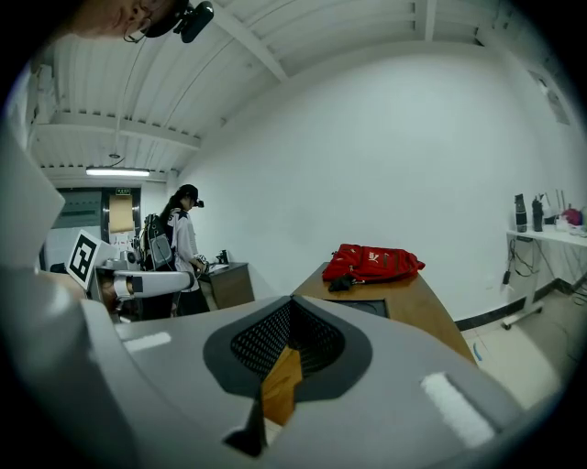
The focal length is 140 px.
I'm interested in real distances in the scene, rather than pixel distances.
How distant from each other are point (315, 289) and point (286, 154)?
1127 mm

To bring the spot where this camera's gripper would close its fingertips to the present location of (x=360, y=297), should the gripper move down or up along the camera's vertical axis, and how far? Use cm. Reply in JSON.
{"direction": "down", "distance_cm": 20.3}

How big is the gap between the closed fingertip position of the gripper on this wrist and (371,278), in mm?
603

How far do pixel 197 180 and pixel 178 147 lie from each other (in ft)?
2.859

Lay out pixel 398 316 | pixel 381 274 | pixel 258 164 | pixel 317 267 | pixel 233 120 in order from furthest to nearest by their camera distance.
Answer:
pixel 233 120 → pixel 258 164 → pixel 317 267 → pixel 381 274 → pixel 398 316

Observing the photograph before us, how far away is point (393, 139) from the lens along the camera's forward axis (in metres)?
0.735

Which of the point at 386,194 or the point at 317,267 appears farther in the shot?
the point at 317,267

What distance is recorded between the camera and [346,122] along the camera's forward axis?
87.4 centimetres

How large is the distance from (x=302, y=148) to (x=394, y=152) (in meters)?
0.722

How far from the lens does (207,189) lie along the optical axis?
1.867 metres

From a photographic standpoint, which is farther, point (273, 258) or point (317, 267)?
point (273, 258)

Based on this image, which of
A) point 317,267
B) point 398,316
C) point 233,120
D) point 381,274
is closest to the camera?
point 398,316

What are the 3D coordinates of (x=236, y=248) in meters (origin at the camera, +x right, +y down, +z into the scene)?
(-0.718, 0.208, 1.625)

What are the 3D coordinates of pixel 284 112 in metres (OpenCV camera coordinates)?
(-0.096, -1.188, 1.119)

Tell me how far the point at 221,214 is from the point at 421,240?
2089 mm

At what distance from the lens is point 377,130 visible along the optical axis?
0.778 metres

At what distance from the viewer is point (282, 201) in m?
1.224

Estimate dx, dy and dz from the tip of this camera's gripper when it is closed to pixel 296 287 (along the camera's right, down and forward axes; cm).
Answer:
(2.8, 46.6, 113.5)

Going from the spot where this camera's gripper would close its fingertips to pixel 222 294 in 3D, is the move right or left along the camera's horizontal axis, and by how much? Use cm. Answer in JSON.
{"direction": "left", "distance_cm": 70.6}

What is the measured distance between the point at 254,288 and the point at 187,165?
9.131 feet

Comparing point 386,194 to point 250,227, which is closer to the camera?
point 386,194

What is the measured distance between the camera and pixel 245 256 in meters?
1.553

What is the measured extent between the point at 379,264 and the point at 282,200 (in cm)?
92.0

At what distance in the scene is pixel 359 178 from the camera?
894 millimetres

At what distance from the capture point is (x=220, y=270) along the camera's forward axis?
4.331ft

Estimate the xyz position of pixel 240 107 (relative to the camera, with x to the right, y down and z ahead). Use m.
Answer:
(-0.724, -1.679, 1.423)

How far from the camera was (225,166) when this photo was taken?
1.606 metres
